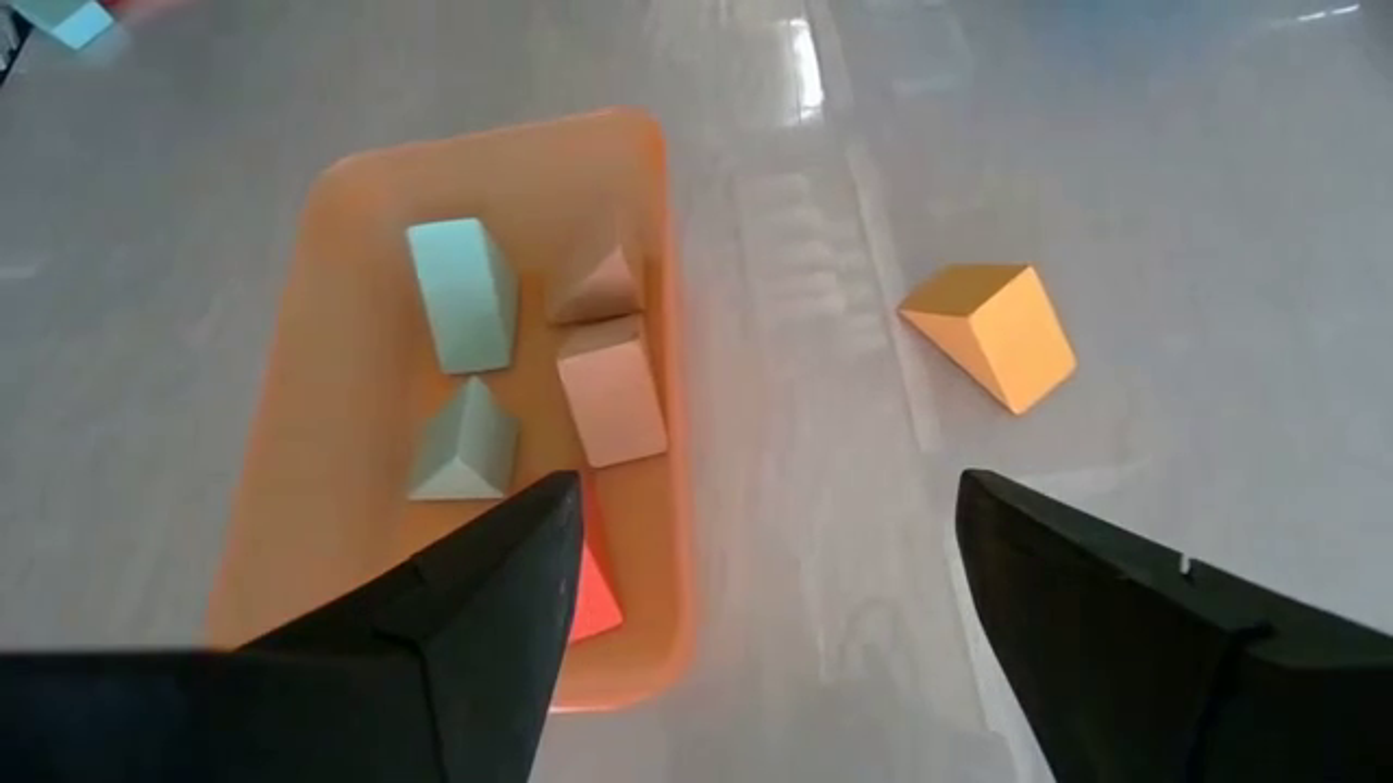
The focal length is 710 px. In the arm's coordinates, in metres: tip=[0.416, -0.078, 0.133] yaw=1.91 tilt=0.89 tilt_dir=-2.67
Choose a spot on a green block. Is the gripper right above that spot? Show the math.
Green block: at (466, 279)
Where the gripper would land: (791, 658)
Error right in the picture: about -0.112 m
Error up in the picture: about 0.132 m
Picture right, in the arm's axes = (cos(yaw), sin(yaw)) = (cos(1.91), sin(1.91)) = (-0.333, 0.943)
Picture up, in the arm's axes = (-sin(yaw), cos(yaw)) = (-0.943, -0.333)
Move = error right * picture right + error up * picture up = -0.112 * (-0.333, 0.943) + 0.132 * (-0.943, -0.333) = (-0.087, -0.150) m
New position = tip + move = (0.416, -0.078) + (-0.087, -0.150) = (0.329, -0.228) m
Distance to move = sqrt((-0.087)^2 + (-0.150)^2) = 0.173 m
Lined up (within 0.02 m)? 0.173 >= 0.02, so no
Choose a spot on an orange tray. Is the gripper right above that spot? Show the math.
Orange tray: at (327, 520)
Where the gripper would land: (791, 658)
Error right in the picture: about -0.145 m
Error up in the picture: about 0.038 m
Picture right, in the arm's axes = (cos(yaw), sin(yaw)) = (cos(1.91), sin(1.91)) = (-0.333, 0.943)
Picture up, in the arm's axes = (-sin(yaw), cos(yaw)) = (-0.943, -0.333)
Move = error right * picture right + error up * picture up = -0.145 * (-0.333, 0.943) + 0.038 * (-0.943, -0.333) = (0.012, -0.149) m
New position = tip + move = (0.416, -0.078) + (0.012, -0.149) = (0.428, -0.227) m
Distance to move = sqrt(0.012^2 + (-0.149)^2) = 0.149 m
Lined up (within 0.02 m)? 0.149 >= 0.02, so no
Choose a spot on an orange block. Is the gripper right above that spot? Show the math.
Orange block: at (980, 307)
Where the gripper would land: (791, 658)
Error right in the picture: about 0.068 m
Error up in the picture: about 0.099 m
Picture right, in the arm's axes = (cos(yaw), sin(yaw)) = (cos(1.91), sin(1.91)) = (-0.333, 0.943)
Picture up, in the arm's axes = (-sin(yaw), cos(yaw)) = (-0.943, -0.333)
Move = error right * picture right + error up * picture up = 0.068 * (-0.333, 0.943) + 0.099 * (-0.943, -0.333) = (-0.116, 0.031) m
New position = tip + move = (0.416, -0.078) + (-0.116, 0.031) = (0.300, -0.047) m
Distance to move = sqrt((-0.116)^2 + 0.031^2) = 0.120 m
Lined up (within 0.02 m)? 0.120 >= 0.02, so no
